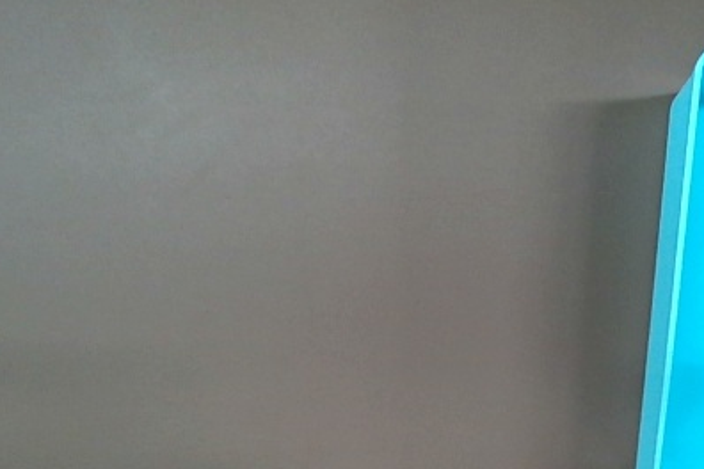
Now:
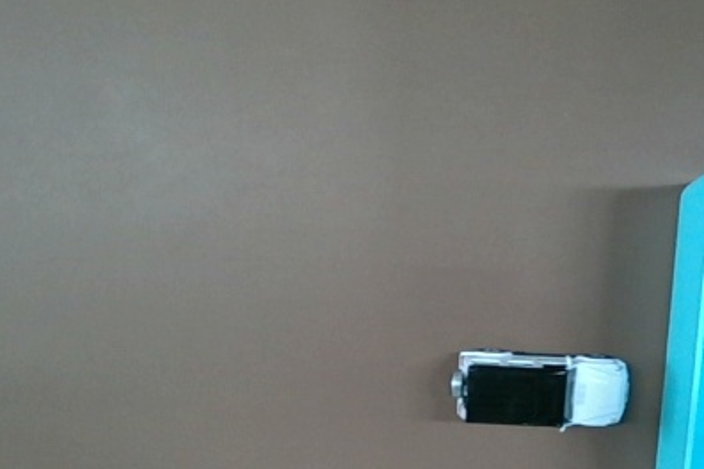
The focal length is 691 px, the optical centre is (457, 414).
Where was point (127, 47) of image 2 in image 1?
out of view
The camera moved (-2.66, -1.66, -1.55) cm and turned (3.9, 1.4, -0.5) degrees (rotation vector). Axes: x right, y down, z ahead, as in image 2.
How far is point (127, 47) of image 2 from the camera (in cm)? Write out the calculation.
Match in image 1: out of view, so can't triangulate
Estimated depth ≈ 48.6 cm
